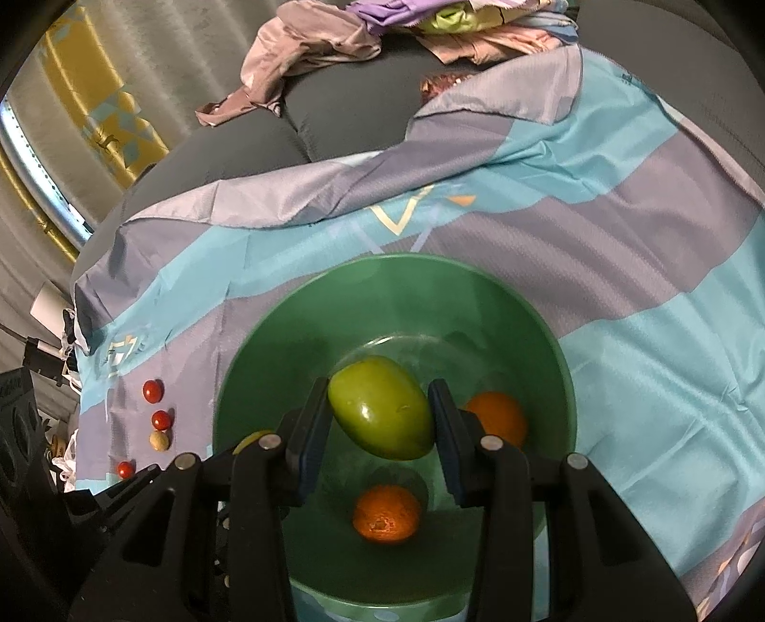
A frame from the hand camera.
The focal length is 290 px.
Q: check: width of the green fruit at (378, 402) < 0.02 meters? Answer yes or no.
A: No
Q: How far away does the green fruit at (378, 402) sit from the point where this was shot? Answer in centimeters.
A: 9.4 centimeters
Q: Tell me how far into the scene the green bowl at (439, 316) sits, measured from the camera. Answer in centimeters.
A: 20.4 centimeters
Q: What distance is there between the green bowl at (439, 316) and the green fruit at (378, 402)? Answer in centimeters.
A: 12.1 centimeters
